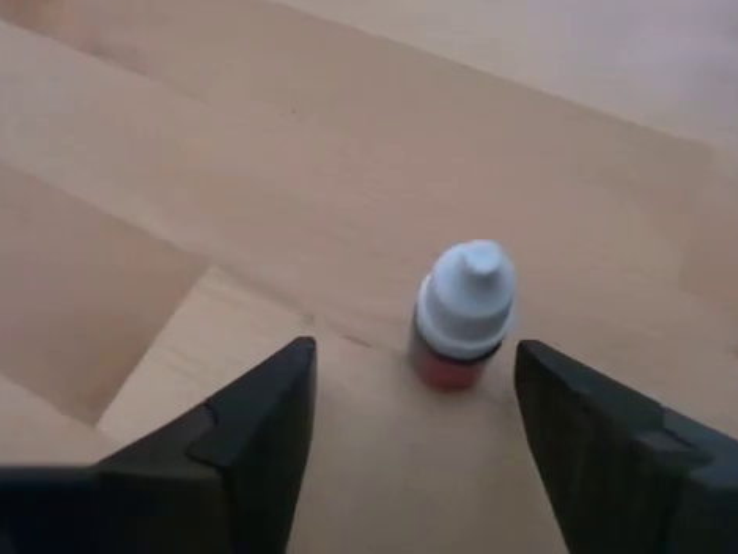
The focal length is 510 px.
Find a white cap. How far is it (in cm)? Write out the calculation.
Position in the image: (464, 310)
Endpoints: (417, 299), (512, 299)
Span in the image = 512 - 417 = 95 px
Real span ~ 1.8 cm
Depth = focal length * real span / span in the image = 510 * 1.8 / 95 = 9.7 cm
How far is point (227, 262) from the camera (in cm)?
14.1
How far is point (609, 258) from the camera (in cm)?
13.5
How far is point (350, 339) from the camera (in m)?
0.130
